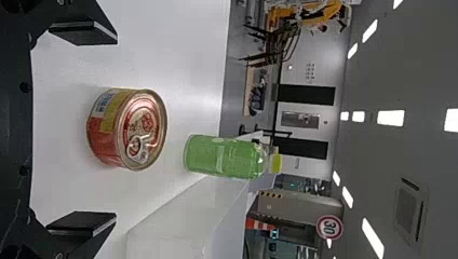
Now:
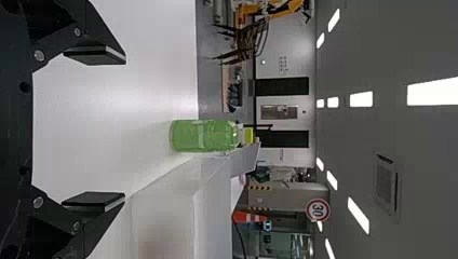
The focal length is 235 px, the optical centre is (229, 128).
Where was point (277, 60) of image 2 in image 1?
[304, 67]
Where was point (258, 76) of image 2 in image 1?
[283, 81]
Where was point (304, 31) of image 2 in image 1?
[336, 40]
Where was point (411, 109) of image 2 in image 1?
[446, 135]
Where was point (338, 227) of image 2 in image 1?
[349, 246]
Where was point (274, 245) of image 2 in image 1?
[279, 254]
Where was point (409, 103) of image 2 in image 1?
[447, 128]
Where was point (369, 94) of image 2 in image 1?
[401, 113]
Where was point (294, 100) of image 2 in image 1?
[317, 110]
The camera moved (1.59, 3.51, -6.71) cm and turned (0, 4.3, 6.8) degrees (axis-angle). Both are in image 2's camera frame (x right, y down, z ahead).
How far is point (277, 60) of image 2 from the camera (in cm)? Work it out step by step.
Same point in image 1: (304, 67)
Lens distortion: small
Without the rotation = (304, 67) rotated by (0, -4.3, -6.8) degrees = (278, 61)
Shift in x = 278 − 277 = 1 px, too small to triangulate
Depth ≈ 908.7 cm
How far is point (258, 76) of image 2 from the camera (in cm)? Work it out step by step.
Same point in image 1: (283, 81)
Lens distortion: small
Without the rotation = (283, 81) rotated by (0, -4.3, -6.8) degrees = (259, 77)
Shift in x = 259 − 258 = 1 px, too small to triangulate
Depth ≈ 923.5 cm
